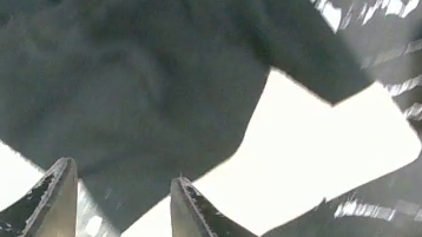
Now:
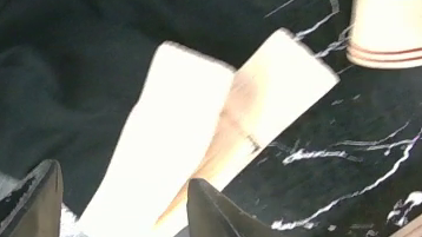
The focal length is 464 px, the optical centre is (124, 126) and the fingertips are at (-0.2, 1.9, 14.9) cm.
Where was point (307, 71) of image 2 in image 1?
[393, 133]
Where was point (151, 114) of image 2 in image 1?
[253, 143]
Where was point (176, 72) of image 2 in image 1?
[283, 102]
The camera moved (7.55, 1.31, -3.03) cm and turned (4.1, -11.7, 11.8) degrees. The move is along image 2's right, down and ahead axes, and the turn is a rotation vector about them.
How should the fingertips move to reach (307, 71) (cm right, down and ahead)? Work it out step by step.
Same point in image 1: (393, 133)
Lens distortion: small
Without the rotation = (393, 133) rotated by (-4.1, 11.7, -11.8) degrees = (536, 95)
Parallax in x = 536 - 307 = 229 px
Pixels from centre = 536 - 124 = 412 px
Depth = (focal length * move right - pixels from centre * move ahead) / parallax = (464 * 7.55 - 412 * (-3.03)) / 229 = (3503.2 - (-1248.36)) / 229 = 4751.56 / 229 = 20.7 cm
Right of the camera = (x - centre x) * depth / focal length = (307 - 124) * 20.7 / 464 = 8.2 cm
Down from the camera = (y - centre y) * depth / focal length = (71 - 126) * 20.7 / 464 = -2.5 cm
From the fingertips = (right, down, depth) - fingertips = (8.2, -2.5, 20.7) - (-0.2, 1.9, 14.9) = (8.4, -4.4, 5.8) cm
Between the fingers? no
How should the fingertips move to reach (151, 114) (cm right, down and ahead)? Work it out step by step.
Same point in image 1: (253, 143)
Lens distortion: small
Without the rotation = (253, 143) rotated by (-4.1, 11.7, -11.8) degrees = (367, 140)
Parallax in x = 367 - 151 = 216 px
Pixels from centre = 367 - 124 = 243 px
Depth = (focal length * move right - pixels from centre * move ahead) / parallax = (464 * 7.55 - 243 * (-3.03)) / 216 = (3503.2 - (-736.29)) / 216 = 4239.49 / 216 = 19.6 cm
Right of the camera = (x - centre x) * depth / focal length = (151 - 124) * 19.6 / 464 = 1.1 cm
Down from the camera = (y - centre y) * depth / focal length = (114 - 126) * 19.6 / 464 = -0.5 cm
From the fingertips = (right, down, depth) - fingertips = (1.1, -0.5, 19.6) - (-0.2, 1.9, 14.9) = (1.3, -2.4, 4.7) cm
Between the fingers? no
